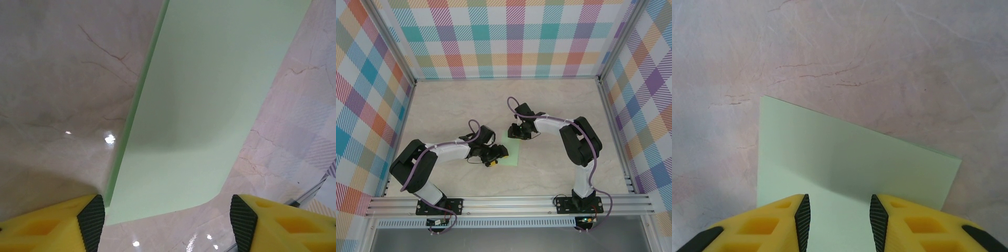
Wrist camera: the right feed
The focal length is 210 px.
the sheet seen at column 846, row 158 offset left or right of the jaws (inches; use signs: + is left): -0.1
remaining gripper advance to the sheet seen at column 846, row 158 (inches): 0.4
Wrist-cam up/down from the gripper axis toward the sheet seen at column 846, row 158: up
